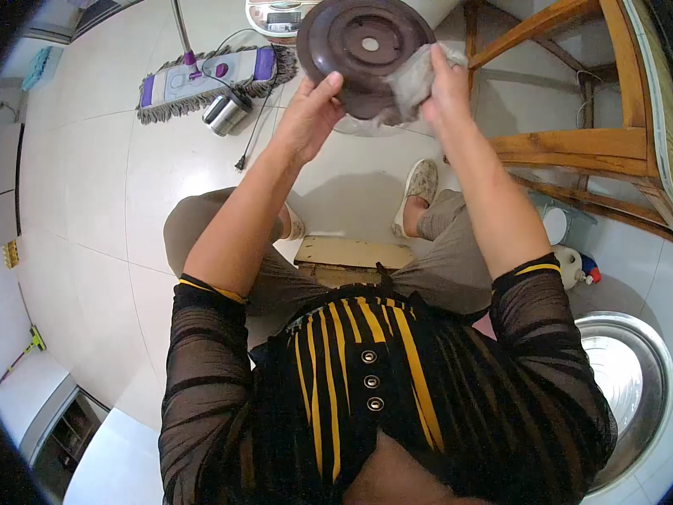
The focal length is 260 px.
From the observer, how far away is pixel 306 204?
0.760 meters

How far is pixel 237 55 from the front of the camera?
559mm

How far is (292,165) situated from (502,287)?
11.82 inches

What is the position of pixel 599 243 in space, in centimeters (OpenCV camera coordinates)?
(102.9, -2.9, 60.9)

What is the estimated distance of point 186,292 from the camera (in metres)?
0.266

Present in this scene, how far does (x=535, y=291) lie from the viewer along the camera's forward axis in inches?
8.37

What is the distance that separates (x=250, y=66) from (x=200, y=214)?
53.2cm

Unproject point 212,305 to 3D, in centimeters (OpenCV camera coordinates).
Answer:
(-14.4, 6.1, 26.9)

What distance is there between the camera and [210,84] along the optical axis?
1.922 feet

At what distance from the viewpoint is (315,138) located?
29.2cm

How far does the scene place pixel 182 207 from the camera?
13.18 inches

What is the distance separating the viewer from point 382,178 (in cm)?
71.3

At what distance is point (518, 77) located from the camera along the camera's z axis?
1.824ft

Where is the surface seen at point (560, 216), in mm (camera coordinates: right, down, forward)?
(745, -117, 612)
